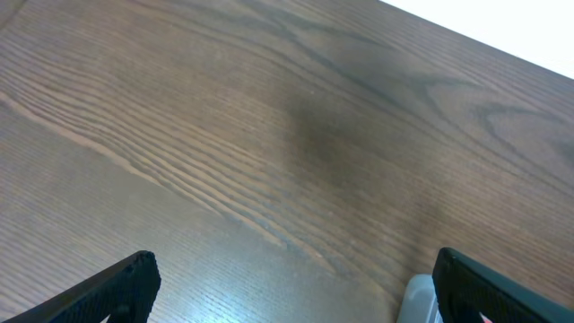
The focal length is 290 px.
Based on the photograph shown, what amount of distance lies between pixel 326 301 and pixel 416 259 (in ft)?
0.358

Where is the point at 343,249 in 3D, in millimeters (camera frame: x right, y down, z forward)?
(59, 96, 318)

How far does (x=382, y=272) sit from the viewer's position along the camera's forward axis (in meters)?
0.313

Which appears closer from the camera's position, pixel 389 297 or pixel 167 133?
pixel 389 297

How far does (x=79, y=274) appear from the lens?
0.305 m

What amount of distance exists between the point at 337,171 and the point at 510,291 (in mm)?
274

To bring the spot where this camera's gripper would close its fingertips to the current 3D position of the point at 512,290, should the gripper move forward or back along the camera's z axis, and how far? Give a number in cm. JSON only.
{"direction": "back", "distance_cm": 2.9}

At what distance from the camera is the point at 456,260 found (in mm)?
85

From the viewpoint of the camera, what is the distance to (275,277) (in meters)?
0.310

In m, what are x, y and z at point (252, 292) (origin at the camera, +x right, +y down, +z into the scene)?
(-0.039, 0.138, 0.305)

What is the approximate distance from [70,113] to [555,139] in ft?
1.952

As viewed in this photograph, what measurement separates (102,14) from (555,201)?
0.613 meters

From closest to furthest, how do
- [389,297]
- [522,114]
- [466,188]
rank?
[389,297]
[466,188]
[522,114]

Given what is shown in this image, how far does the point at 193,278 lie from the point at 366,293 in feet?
0.605

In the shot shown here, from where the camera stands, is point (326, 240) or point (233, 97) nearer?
point (326, 240)

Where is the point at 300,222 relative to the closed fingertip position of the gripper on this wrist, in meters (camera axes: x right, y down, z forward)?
(0.013, 0.033, 0.229)

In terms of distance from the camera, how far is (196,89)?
36.1 cm

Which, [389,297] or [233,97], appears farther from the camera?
[233,97]

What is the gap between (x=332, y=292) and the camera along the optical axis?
30.7 centimetres

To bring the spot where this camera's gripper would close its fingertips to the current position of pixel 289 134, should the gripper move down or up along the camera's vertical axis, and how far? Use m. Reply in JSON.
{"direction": "up", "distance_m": 0.067}

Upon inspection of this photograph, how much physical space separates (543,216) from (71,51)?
0.610 metres

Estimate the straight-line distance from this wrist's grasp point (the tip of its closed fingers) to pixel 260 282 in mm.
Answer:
234

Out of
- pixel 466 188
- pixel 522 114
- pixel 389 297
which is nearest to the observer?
pixel 389 297

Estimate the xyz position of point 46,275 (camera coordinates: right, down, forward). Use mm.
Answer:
(-257, 120, 304)

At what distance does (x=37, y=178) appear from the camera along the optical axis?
1.079 feet

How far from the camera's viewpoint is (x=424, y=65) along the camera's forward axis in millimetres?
377

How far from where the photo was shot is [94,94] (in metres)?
0.356
